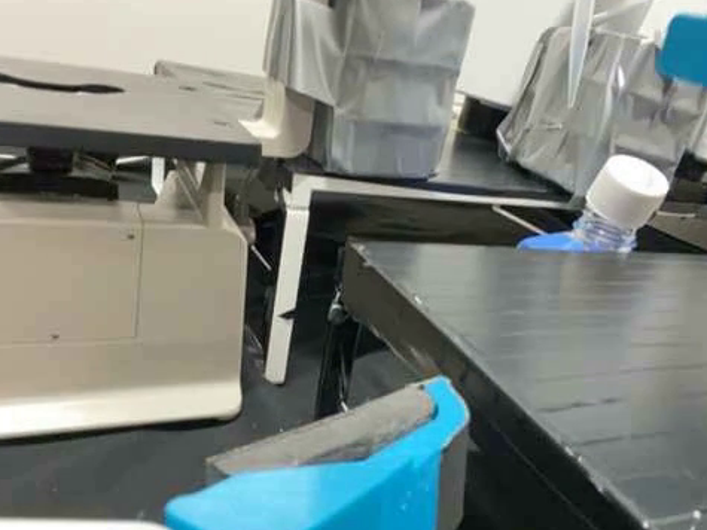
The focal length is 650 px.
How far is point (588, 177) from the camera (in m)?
0.48
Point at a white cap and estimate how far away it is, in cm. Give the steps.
Pixel: (628, 189)
Endpoints: (609, 219), (646, 162)
Span in the image = √((646 − 609)² + (219 − 162)²) = 68 px
Real span ≈ 4.0 cm
Distance = focal length × real span ÷ span in the image = 650 × 4.0 ÷ 68 = 38.2 cm
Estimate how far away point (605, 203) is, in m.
0.38
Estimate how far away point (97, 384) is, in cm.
39.9
